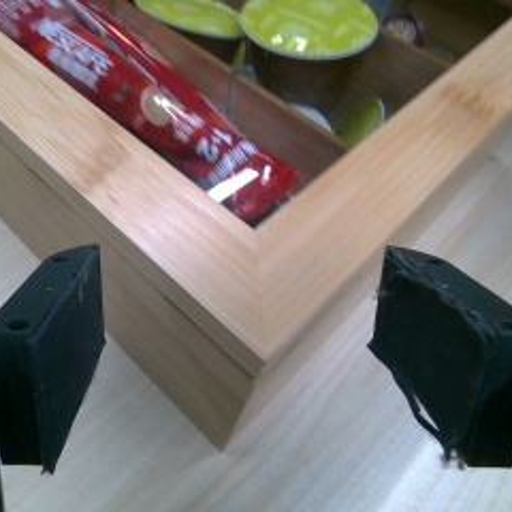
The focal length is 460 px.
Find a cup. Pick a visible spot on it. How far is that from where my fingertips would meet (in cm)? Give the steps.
Where the fingertips would meet: pixel (242, 286), depth ≈ 11.4 cm
Cup: pixel (310, 37), depth ≈ 17.1 cm
Ahead = object depth - fingertip depth = 17.1 - 11.4 = 5.7 cm
Right of the fingertips ≈ 3.0 cm
Down from the fingertips ≈ -8.8 cm
Total distance = √(ahead² + right² + down²) = √(5.7² + 3.0² + (-8.8)²) = 10.9 cm
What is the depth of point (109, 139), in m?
0.126
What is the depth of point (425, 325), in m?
0.082
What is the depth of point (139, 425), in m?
0.167
